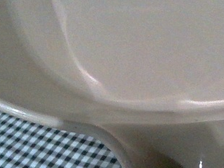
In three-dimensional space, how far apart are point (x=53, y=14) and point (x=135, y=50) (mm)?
57
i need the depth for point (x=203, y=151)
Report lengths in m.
0.079
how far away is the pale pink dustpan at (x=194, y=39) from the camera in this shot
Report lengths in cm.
14.4
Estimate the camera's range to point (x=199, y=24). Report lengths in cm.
14.5
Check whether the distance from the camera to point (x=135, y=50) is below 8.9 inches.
yes
